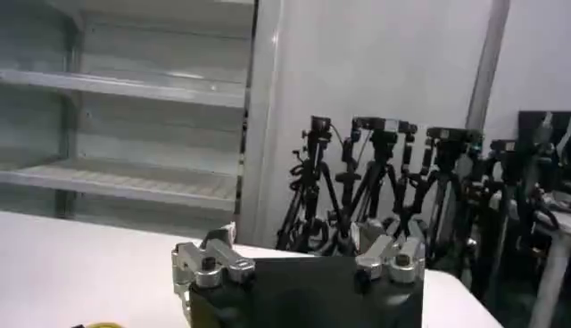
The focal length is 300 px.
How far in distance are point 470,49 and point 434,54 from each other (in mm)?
180

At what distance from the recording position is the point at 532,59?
1483 millimetres

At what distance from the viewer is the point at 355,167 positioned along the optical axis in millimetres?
1142

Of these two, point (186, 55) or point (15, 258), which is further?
point (186, 55)

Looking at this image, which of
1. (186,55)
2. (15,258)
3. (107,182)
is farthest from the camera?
(186,55)

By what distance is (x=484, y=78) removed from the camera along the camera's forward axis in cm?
149.3

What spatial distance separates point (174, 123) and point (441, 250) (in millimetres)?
1260

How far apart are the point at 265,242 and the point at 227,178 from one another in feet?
1.495

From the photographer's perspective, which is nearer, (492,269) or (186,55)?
(492,269)

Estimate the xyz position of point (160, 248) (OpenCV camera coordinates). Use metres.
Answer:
(-0.236, 0.144, 0.538)

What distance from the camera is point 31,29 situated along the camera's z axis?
3.779 ft

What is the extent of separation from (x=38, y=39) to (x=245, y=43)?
0.835 metres

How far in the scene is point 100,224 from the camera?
146.2cm

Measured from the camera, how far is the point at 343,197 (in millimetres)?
1165

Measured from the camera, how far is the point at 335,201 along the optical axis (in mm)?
1202

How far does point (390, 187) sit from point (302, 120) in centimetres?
54.7

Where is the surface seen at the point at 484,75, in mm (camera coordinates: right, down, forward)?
(998, -481, 1491)

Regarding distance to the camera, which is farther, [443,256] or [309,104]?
[309,104]

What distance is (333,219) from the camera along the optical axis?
1182 millimetres

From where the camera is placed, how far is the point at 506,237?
114.5 cm

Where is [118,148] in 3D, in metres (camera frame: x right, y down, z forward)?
(-0.823, -0.102, 1.414)

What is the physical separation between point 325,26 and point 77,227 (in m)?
1.357

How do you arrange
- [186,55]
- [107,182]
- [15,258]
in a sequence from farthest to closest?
[186,55], [107,182], [15,258]
